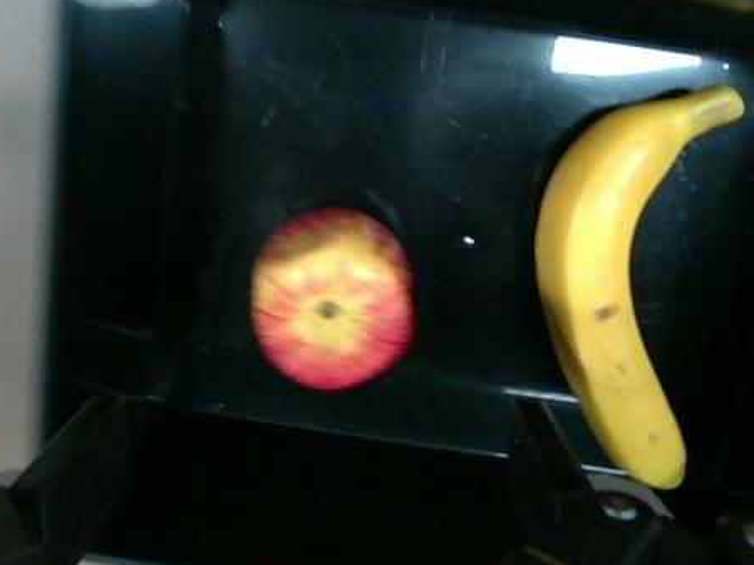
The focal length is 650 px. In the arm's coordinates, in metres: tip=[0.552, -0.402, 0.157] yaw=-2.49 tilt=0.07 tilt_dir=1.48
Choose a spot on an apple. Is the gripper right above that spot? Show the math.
Apple: at (332, 280)
Going straight down, the gripper lands at: (344, 312)
Error right in the image ≈ -0.004 m
Error up in the image ≈ 0.013 m
Image right, in the arm's axes = (cos(yaw), sin(yaw)) = (cos(-2.49), sin(-2.49)) = (-0.795, -0.606)
Image up, in the arm's axes = (-sin(yaw), cos(yaw)) = (0.606, -0.795)
Move = error right × image right + error up × image up = -0.004 × (-0.795, -0.606) + 0.013 × (0.606, -0.795) = (0.011, -0.008) m
New position = tip + move = (0.552, -0.402) + (0.011, -0.008) = (0.563, -0.410) m
Length of the move = √(0.011² + (-0.008)²) = 0.014 m
Lined up (within 0.02 m)? 0.014 < 0.02, so yes
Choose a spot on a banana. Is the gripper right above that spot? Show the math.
Banana: at (605, 180)
Going straight down, the gripper lands at: (344, 312)
Error right in the image ≈ 0.110 m
Error up in the image ≈ 0.048 m
Image right, in the arm's axes = (cos(yaw), sin(yaw)) = (cos(-2.49), sin(-2.49)) = (-0.795, -0.606)
Image up, in the arm's axes = (-sin(yaw), cos(yaw)) = (0.606, -0.795)
Move = error right × image right + error up × image up = 0.110 × (-0.795, -0.606) + 0.048 × (0.606, -0.795) = (-0.058, -0.105) m
New position = tip + move = (0.552, -0.402) + (-0.058, -0.105) = (0.494, -0.507) m
Length of the move = √((-0.058)² + (-0.105)²) = 0.120 m
Lined up (within 0.02 m)? 0.120 ≥ 0.02, so no
